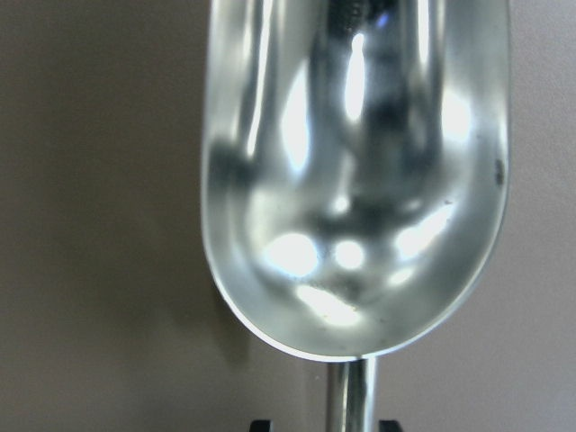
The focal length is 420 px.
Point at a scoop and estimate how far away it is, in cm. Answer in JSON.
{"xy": [355, 146], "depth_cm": 14.1}
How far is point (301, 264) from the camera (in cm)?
13.5
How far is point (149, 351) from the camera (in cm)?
17.0
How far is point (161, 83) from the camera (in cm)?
14.3
